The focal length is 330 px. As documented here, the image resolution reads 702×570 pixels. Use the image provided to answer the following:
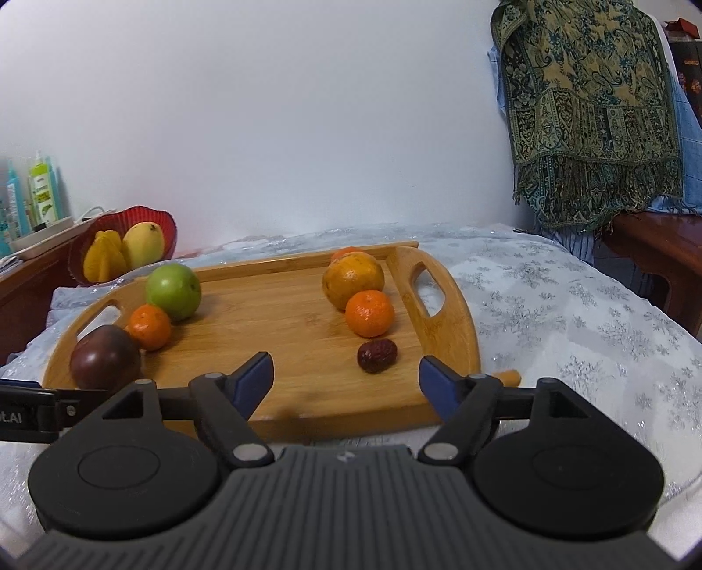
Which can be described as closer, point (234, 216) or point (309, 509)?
point (309, 509)

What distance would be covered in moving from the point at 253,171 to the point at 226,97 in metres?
0.17

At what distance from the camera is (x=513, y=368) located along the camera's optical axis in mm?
204

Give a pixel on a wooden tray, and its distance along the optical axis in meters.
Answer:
(281,316), 0.290 meters

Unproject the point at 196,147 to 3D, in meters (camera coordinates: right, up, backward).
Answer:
(-0.327, 0.286, -0.608)

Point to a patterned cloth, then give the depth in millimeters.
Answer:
(588, 110), 484 millimeters

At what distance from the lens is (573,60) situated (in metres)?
0.44

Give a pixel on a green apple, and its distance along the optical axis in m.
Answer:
(173, 292), 0.272 m

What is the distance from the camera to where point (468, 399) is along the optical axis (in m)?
0.08

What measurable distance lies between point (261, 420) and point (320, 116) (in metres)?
0.60

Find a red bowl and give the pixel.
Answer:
(162,224)

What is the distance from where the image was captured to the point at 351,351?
0.764ft

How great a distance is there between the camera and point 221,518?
38 mm

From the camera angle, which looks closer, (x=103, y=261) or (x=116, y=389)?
(x=116, y=389)

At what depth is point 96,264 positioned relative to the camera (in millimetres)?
386

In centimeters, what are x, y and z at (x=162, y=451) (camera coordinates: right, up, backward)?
(-3.7, -3.4, -5.1)

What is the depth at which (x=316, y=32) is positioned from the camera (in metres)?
0.53

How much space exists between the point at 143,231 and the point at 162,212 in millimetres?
127

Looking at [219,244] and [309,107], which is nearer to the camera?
[309,107]

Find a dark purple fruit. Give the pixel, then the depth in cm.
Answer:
[105, 358], 18.3 cm

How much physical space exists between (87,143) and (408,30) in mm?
801

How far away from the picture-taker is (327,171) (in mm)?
646
